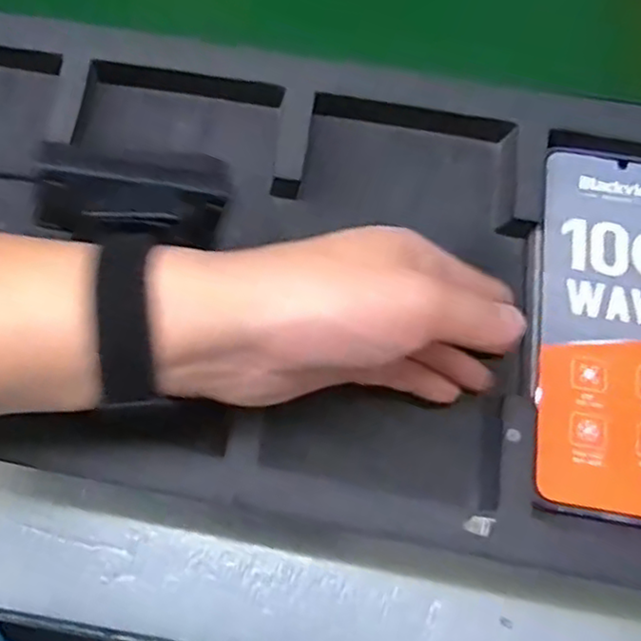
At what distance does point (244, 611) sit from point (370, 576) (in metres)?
0.076

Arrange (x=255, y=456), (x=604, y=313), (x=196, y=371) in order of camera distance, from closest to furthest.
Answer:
1. (x=196, y=371)
2. (x=255, y=456)
3. (x=604, y=313)

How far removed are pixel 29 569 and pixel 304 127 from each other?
0.297 metres

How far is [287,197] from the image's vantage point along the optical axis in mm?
340

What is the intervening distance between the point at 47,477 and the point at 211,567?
0.371 feet

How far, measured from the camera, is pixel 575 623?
0.440 meters

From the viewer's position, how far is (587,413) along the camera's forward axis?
334 millimetres

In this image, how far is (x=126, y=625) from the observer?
384 mm

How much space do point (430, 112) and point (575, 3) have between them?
485mm

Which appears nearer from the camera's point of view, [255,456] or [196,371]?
[196,371]

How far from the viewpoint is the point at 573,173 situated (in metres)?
0.358

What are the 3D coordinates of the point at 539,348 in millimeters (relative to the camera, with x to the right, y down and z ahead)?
(95, 11, 337)

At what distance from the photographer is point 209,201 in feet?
0.751

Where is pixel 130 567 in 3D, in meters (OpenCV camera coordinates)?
(-0.116, 0.146, 0.389)

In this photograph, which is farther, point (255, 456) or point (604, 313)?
point (604, 313)

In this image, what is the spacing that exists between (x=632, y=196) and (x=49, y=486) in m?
0.359

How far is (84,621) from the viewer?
14.91 inches

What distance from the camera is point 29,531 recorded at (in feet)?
1.250

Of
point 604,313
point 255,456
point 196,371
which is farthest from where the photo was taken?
point 604,313

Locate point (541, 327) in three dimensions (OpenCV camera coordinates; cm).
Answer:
(9.7, 0.2, 33.8)

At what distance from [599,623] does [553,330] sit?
0.206 m

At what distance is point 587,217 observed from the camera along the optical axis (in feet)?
1.164
